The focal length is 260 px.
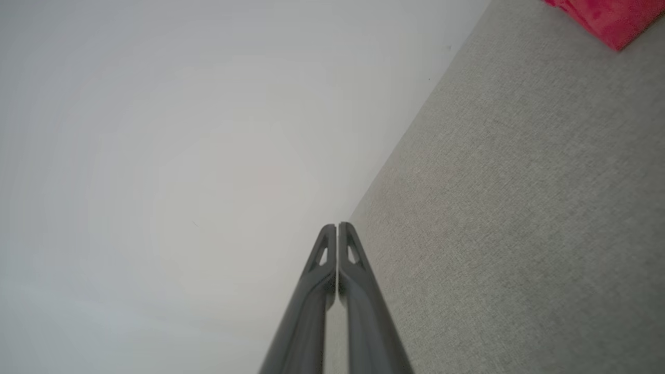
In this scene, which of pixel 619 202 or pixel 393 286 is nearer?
pixel 619 202

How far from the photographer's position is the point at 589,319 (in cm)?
12.2

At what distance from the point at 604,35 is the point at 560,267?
0.473 ft

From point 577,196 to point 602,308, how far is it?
0.061m

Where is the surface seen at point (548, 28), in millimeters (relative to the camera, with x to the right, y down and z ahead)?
(184, -135, 208)

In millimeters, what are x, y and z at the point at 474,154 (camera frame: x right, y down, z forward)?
(130, -30, 233)

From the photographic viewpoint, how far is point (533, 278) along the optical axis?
15.2 centimetres

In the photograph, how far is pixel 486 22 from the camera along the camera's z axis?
31.0cm

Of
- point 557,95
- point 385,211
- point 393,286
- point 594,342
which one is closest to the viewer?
point 594,342

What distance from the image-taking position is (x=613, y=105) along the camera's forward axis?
0.142m

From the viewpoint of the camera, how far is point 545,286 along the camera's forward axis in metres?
0.145

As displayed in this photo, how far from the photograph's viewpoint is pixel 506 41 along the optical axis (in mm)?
256

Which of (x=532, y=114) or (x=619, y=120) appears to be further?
(x=532, y=114)

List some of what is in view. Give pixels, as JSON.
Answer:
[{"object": "garment", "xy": [613, 18]}]

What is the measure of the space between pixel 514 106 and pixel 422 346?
212mm

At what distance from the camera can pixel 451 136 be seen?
27.6 centimetres

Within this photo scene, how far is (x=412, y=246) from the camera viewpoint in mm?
264

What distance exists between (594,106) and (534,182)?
57 mm
